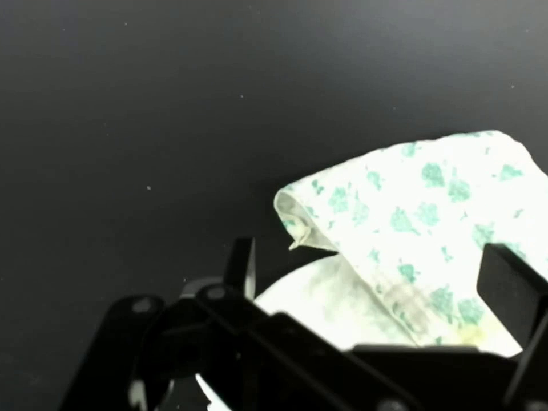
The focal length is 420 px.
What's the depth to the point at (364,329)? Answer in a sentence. The point at (364,329) lies at roughly 250 mm from the camera.
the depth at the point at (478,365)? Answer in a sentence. The point at (478,365) lies at roughly 89 mm from the camera.
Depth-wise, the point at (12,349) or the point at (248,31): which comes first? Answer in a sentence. Of the point at (12,349) and the point at (248,31), nearest the camera position is the point at (248,31).
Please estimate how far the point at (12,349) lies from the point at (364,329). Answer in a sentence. From the point at (12,349) to the point at (364,329) it is 229 mm.
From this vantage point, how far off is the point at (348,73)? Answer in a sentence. The point at (348,73) appears at a camera distance of 222 mm.
